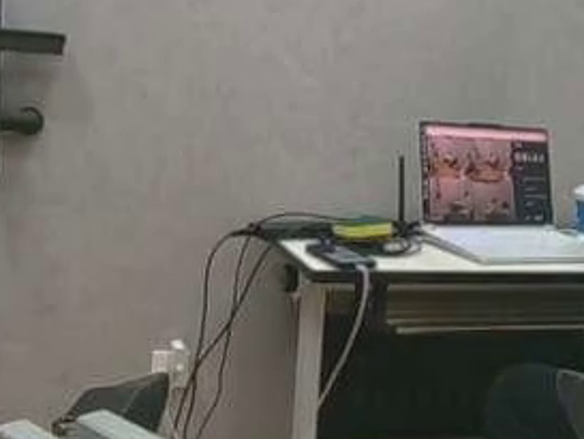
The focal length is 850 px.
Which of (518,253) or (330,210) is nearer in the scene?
(518,253)

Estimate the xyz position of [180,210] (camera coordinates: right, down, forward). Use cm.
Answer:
(-24.6, -1.9, 190.4)

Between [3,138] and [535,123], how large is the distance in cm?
124.7

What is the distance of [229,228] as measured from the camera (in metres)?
1.937

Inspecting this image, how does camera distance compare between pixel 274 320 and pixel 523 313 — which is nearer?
pixel 523 313

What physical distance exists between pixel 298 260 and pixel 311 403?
1.274ft

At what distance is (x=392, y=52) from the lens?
77.40 inches

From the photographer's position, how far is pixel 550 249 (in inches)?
67.13

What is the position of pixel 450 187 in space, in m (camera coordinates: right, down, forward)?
(0.343, -0.069, 1.815)

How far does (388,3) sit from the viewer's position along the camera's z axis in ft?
6.385

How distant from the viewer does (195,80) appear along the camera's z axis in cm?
186.8

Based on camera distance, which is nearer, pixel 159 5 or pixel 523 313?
pixel 523 313

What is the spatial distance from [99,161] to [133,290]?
295 mm

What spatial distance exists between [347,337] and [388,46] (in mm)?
682

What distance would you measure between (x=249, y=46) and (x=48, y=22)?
1.408 feet

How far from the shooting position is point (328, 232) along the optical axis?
5.639 feet

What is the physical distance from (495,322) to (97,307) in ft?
2.840

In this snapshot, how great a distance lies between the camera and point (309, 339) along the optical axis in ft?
5.770

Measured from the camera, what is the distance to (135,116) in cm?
184.9

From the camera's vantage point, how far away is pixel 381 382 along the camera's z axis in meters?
1.871

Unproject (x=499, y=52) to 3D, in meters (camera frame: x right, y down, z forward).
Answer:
(0.505, -0.405, 2.031)
